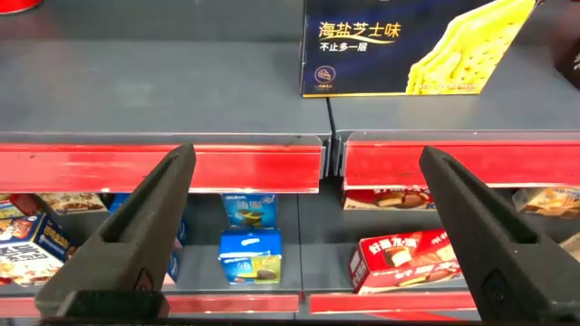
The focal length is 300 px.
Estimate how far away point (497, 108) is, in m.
0.246
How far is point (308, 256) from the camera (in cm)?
58.9
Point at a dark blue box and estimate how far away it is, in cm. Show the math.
Position in the image: (409, 45)
Endpoints: (302, 48), (507, 48)
Span in the image = 507 - 302 = 205 px
Physical span: about 16.0 cm
Distance = focal length * physical span / span in the image = 300 * 16.0 / 205 = 23.4 cm
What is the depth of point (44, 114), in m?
0.235
